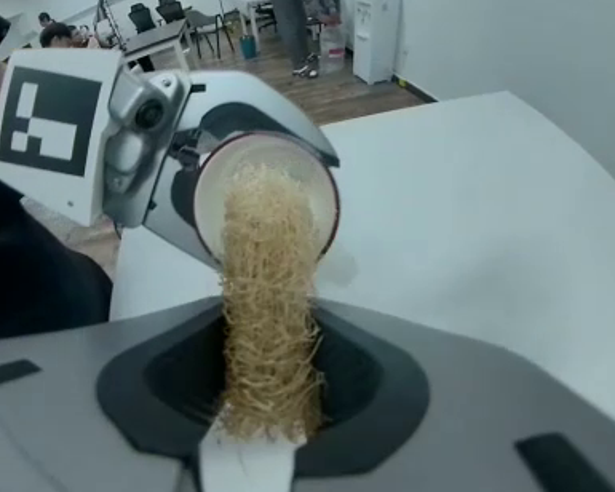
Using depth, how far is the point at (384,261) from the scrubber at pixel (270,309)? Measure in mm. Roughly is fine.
219 mm.
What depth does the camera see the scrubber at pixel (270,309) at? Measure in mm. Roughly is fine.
88 mm.
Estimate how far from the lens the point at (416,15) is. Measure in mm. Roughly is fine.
1254 mm.
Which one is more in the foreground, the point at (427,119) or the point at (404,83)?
The point at (427,119).
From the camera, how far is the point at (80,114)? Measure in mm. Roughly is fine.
75 mm.
